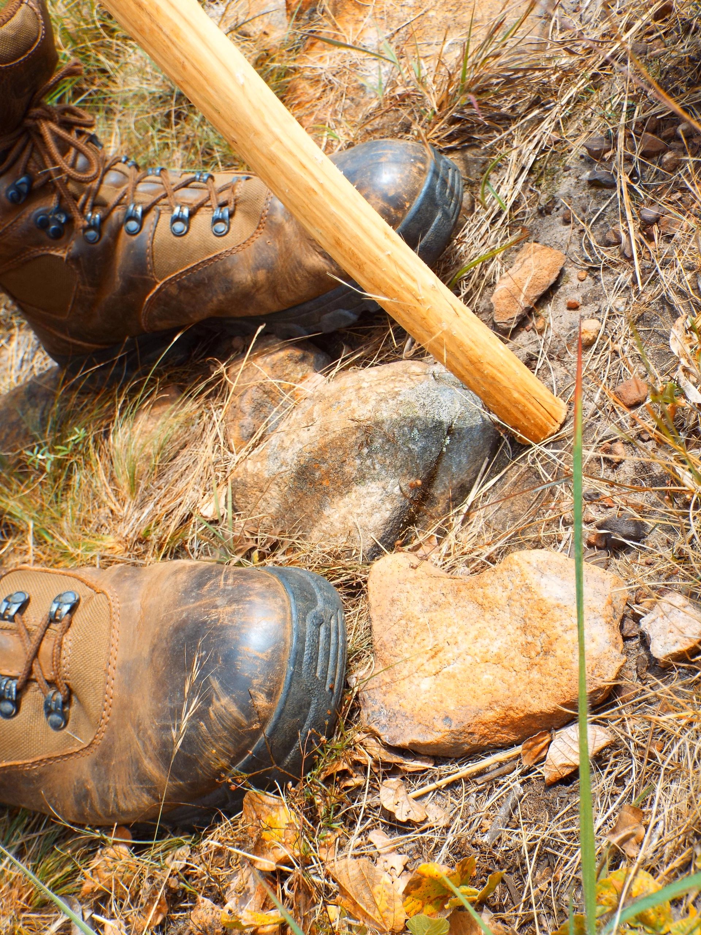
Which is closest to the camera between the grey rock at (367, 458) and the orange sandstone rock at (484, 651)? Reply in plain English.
The orange sandstone rock, by the look of it.
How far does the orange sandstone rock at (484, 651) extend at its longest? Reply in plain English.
I'd say 11 centimeters.
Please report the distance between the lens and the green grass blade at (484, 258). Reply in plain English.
It's roughly 42 centimeters from the lens.
